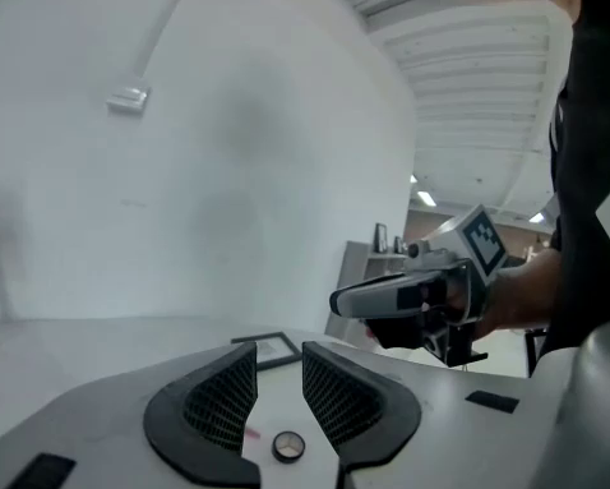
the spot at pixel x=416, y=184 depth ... 373cm
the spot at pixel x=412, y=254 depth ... 22cm
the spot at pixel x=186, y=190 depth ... 45cm
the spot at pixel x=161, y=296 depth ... 44cm
